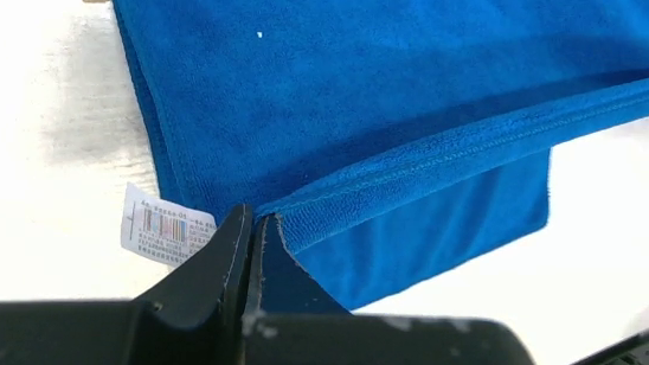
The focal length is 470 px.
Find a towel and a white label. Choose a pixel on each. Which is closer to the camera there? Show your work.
Towel: at (364, 55), depth ≈ 25.9 cm
White label: at (161, 231), depth ≈ 15.3 cm
Comparison: 15.3 < 25.9
Closer to the camera: white label
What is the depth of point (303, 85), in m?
0.249
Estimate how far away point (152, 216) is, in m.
0.154
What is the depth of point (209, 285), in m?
0.086
